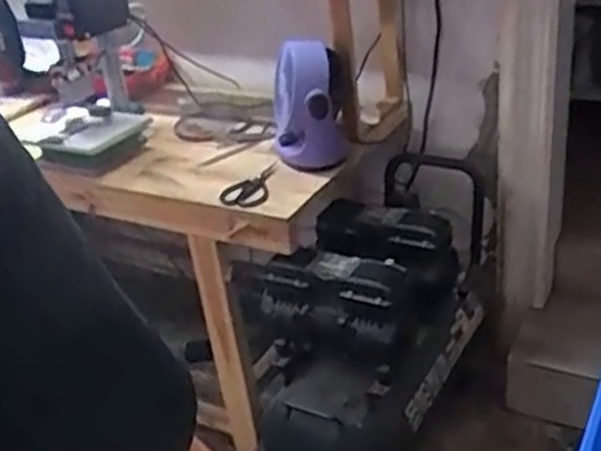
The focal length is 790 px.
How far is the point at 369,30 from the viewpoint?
176.4 centimetres

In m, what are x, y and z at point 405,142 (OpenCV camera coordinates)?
(0.248, -0.195, 1.866)

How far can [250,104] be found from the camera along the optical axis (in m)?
1.940

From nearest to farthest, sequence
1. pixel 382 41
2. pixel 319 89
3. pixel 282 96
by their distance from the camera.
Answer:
pixel 319 89 < pixel 282 96 < pixel 382 41

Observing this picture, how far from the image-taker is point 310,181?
5.028 feet

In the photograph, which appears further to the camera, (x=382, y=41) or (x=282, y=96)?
(x=382, y=41)

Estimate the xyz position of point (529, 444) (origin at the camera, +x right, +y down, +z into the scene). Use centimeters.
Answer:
(54.9, 52.6, 190.5)

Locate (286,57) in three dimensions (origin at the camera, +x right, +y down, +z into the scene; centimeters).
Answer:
(-2.8, -34.1, 161.2)

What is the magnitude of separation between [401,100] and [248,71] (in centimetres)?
39.6

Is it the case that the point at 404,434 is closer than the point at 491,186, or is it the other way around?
the point at 404,434

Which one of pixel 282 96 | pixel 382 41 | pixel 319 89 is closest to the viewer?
pixel 319 89

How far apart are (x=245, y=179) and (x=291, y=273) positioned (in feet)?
0.756

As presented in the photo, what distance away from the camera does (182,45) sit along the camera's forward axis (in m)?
2.229

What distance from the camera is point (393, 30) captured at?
1.803 metres

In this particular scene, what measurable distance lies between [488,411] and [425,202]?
1.789 feet

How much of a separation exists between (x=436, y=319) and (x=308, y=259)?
0.318 metres

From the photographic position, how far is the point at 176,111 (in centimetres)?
202.0

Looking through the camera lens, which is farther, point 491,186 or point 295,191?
point 491,186

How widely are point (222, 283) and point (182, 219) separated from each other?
0.508 ft

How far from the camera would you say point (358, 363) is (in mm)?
1499

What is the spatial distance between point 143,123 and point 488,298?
0.979m

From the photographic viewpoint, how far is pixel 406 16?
6.077ft

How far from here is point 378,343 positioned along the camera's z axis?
146.1 cm
